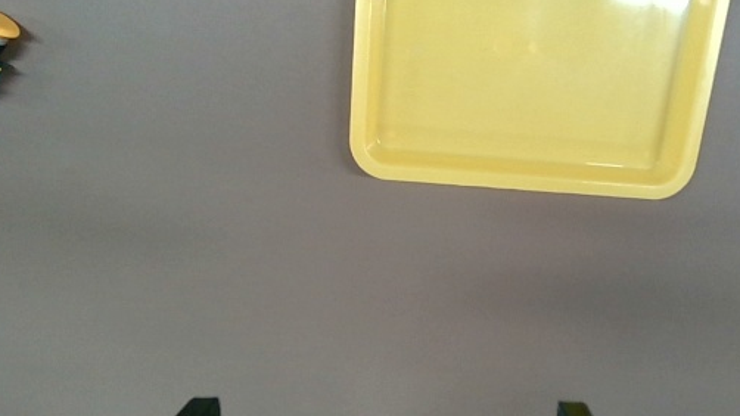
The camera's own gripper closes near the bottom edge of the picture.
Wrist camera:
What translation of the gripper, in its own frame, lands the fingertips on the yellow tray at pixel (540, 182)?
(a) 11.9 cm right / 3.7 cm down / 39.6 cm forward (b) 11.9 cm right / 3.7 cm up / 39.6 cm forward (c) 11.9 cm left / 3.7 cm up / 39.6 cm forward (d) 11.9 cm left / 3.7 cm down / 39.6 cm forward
b
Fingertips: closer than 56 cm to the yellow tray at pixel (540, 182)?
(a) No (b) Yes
b
